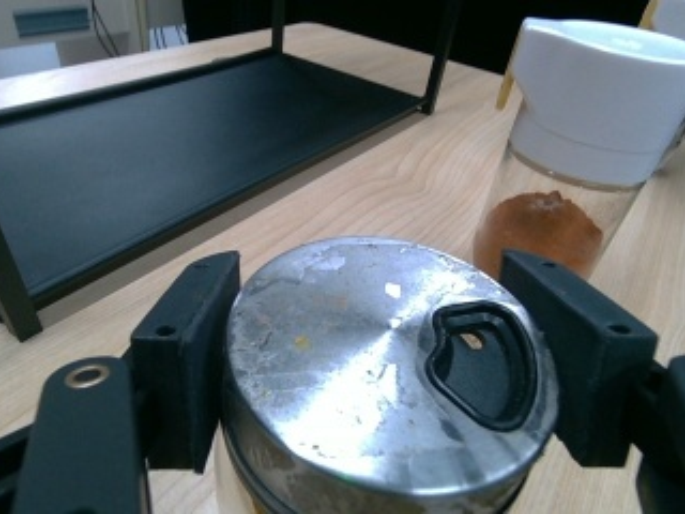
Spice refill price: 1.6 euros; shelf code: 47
Is the camera more than 5 in away from the orange-spice jar @ x=576, y=161?
=> Yep.
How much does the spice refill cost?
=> The spice refill costs 1.6 euros.
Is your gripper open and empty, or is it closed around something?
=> It is closed around a container with a metal lid.
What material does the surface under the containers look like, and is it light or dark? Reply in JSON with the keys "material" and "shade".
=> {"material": "wood", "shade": "light"}
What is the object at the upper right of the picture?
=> It is a clear container with a white top and some reddish-brown powder inside.
